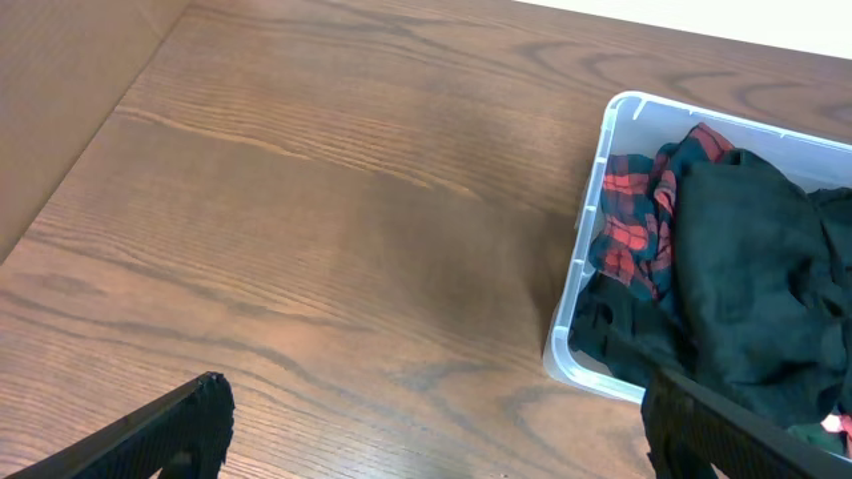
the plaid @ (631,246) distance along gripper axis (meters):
0.24
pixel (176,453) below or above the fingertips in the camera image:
below
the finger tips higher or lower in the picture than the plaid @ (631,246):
lower
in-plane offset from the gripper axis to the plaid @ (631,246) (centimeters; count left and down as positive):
-16, 9
